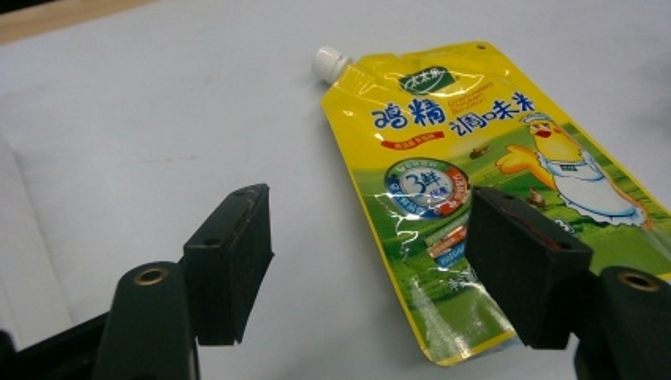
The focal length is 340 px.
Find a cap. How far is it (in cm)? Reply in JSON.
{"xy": [329, 62], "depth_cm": 23.1}
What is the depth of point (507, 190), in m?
0.159
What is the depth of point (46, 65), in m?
0.242
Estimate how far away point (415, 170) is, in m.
0.180
